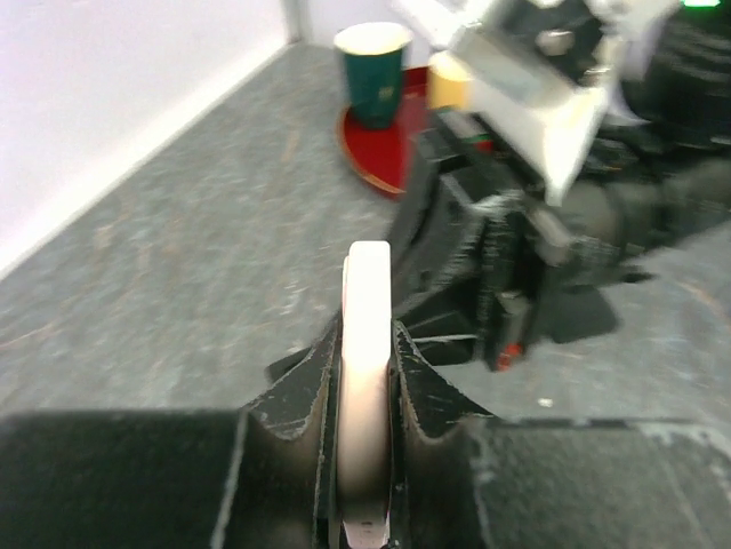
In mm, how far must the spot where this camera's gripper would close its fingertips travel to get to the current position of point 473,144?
76

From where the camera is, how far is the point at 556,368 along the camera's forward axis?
399mm

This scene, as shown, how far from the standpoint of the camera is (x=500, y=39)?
0.364 ft

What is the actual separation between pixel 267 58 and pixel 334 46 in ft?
0.402

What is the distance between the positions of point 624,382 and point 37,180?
64.6cm

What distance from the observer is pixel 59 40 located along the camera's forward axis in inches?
18.94

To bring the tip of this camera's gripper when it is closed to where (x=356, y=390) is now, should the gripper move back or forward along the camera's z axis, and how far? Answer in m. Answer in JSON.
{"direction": "back", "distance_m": 0.045}

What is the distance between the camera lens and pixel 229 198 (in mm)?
543

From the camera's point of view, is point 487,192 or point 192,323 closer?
point 487,192

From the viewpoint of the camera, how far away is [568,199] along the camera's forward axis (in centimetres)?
17.0

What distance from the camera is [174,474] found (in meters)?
0.032

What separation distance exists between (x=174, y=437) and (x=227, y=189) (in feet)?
1.832

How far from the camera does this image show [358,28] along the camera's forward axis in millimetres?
556

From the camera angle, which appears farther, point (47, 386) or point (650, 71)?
point (47, 386)

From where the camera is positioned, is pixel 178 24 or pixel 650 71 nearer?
pixel 650 71

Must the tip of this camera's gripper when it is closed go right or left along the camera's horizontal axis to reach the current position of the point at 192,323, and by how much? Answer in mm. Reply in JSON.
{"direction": "left", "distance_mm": 174}

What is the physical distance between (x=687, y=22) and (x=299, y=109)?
22.77 inches

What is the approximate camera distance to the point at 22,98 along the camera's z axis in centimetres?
46.6

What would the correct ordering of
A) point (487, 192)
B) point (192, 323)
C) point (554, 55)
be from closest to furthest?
point (554, 55)
point (487, 192)
point (192, 323)

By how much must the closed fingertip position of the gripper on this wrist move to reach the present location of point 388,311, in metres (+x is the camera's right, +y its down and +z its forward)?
(0.006, -0.009, -0.033)

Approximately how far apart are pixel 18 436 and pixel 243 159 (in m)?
0.596

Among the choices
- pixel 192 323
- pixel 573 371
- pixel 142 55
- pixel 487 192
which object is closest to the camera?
pixel 487 192

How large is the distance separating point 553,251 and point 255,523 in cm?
12.1

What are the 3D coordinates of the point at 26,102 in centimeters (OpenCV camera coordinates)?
(-36.8, -18.5, 47.2)

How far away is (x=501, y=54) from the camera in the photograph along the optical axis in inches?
4.57

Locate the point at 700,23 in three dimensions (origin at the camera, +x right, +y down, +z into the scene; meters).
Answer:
(0.104, -0.080, 0.140)

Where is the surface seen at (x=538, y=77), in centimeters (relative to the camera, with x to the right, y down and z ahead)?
(4.5, -5.4, 12.1)
